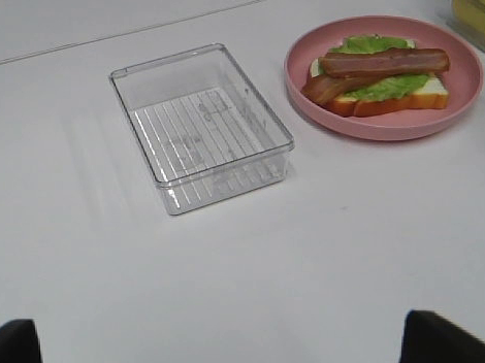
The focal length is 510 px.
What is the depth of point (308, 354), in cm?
38.0
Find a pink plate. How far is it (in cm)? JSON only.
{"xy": [463, 79], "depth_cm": 56.2}
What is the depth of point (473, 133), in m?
0.53
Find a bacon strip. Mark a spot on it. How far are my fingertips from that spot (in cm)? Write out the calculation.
Where the fingertips would meet: pixel (217, 350), depth ≈ 12.1 cm
Bacon strip: pixel (395, 61), depth ≈ 55.1 cm
Ahead = object depth - fingertip depth = 55.1 - 12.1 = 43.0 cm
Right of the fingertips ≈ 19.1 cm
Down from the fingertips ≈ -19.9 cm
Distance = √(ahead² + right² + down²) = √(43.0² + 19.1² + (-19.9)²) = 51.1 cm
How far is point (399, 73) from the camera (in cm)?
55.2
